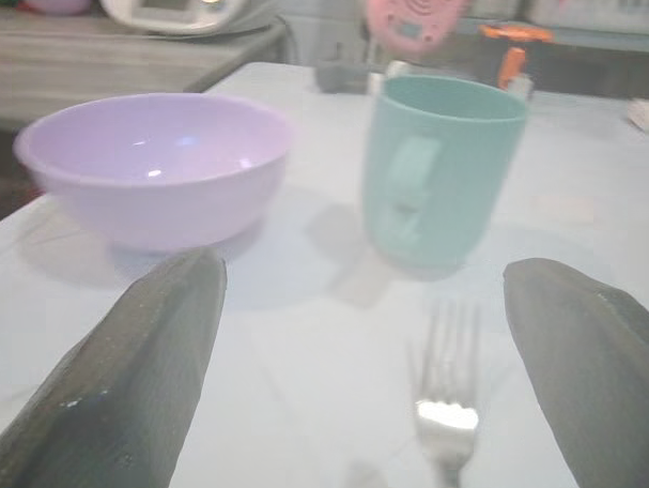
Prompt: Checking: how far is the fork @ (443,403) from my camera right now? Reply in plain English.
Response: Seen from the camera, the fork @ (443,403) lies at a depth of 7.0 inches.

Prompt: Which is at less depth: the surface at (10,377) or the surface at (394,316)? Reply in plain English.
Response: Between the surface at (10,377) and the surface at (394,316), the one that comes first in depth is the surface at (10,377).

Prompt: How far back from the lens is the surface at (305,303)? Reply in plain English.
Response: The surface at (305,303) sits 8.8 inches from the camera.

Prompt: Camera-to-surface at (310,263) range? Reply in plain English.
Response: The surface at (310,263) has a depth from the camera of 9.9 inches.

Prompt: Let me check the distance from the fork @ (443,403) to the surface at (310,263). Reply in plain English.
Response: Between the fork @ (443,403) and the surface at (310,263), the distance is 4.2 inches.

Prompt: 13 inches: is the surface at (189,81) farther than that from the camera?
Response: yes

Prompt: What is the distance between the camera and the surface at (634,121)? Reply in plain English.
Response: The camera is separated from the surface at (634,121) by 20.5 inches.

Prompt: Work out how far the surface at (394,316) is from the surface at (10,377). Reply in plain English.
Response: The estimated distance from the surface at (10,377) to the surface at (394,316) is 6.6 inches.

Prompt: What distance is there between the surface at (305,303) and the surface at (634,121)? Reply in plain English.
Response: The direct distance between the surface at (305,303) and the surface at (634,121) works out to 20.1 inches.

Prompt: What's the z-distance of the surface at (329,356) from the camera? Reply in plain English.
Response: The estimated depth of the surface at (329,356) from the camera is 7.7 inches.

